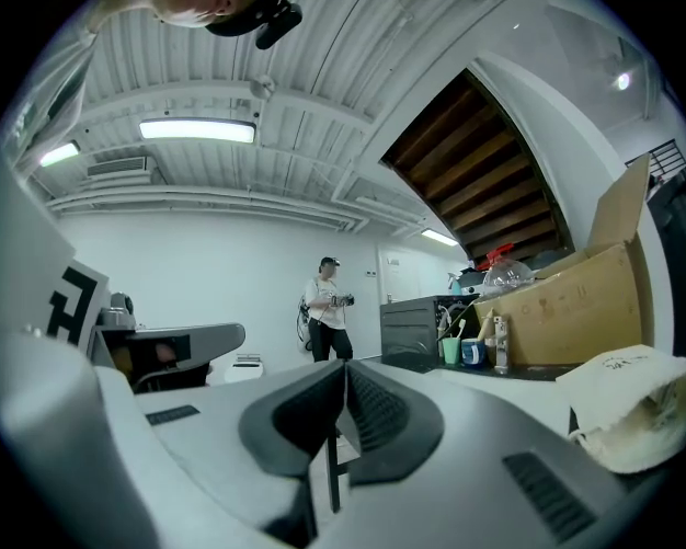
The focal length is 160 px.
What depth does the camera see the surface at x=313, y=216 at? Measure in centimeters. approximately 260.4 cm
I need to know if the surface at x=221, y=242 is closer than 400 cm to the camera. yes
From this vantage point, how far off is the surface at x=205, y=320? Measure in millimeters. approximately 1720 mm
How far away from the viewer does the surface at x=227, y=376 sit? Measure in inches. approximately 51.3 in
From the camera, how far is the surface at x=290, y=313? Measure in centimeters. approximately 220.5 cm
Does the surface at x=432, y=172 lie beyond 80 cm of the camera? yes
